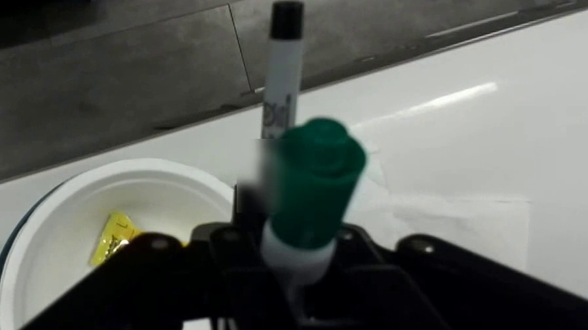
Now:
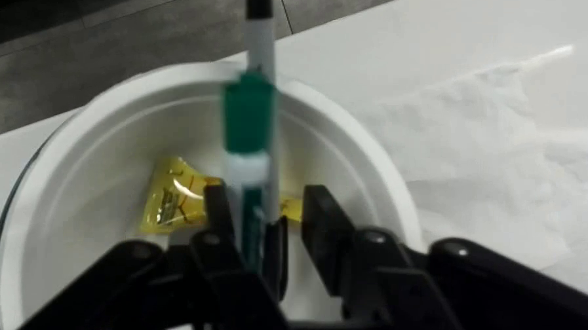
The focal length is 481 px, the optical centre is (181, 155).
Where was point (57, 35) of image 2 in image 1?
[25, 53]
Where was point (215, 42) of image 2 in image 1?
[174, 67]
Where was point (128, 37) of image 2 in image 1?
[93, 59]
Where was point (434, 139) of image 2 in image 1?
hidden
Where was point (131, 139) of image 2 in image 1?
[93, 205]
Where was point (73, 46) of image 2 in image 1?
[39, 63]
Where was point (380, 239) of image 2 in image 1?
on the gripper
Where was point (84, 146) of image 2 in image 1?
[61, 212]
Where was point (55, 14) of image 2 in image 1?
[24, 33]
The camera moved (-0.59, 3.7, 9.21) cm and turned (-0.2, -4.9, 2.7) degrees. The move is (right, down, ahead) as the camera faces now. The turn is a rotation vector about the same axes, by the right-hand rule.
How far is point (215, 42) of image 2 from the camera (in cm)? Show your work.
Match in image 1: (174, 67)
Lens distortion: small
With the camera's turn undone = (174, 67) rotated by (0.2, 4.9, -2.7) degrees = (211, 65)
Disparity in y = 65 - 42 = 23 px
Pixels from centre = 65 - 155 = -90 px
Depth = (focal length × move down - pixels from centre × move ahead) / disparity = (481 × 3.7 - (-90) × 9.21) / 23 = (1779.7 - (-828.9)) / 23 = 2608.6 / 23 = 113.4 cm
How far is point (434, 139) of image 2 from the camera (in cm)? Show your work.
Match in image 1: hidden, so can't triangulate
Estimated depth ≈ 27.5 cm
